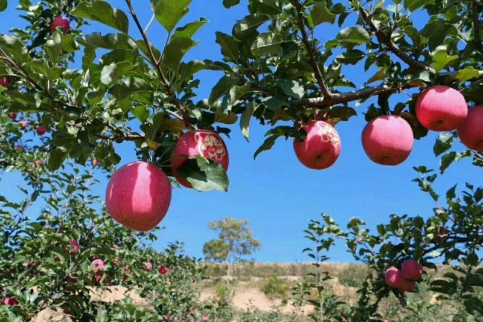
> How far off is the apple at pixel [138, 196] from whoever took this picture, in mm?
811 millimeters
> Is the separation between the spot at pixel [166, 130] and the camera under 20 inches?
nope
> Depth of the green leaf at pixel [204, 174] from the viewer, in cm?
80 centimeters
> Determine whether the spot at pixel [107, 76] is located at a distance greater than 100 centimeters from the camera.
nope
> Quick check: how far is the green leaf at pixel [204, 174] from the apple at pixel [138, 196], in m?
0.09 meters
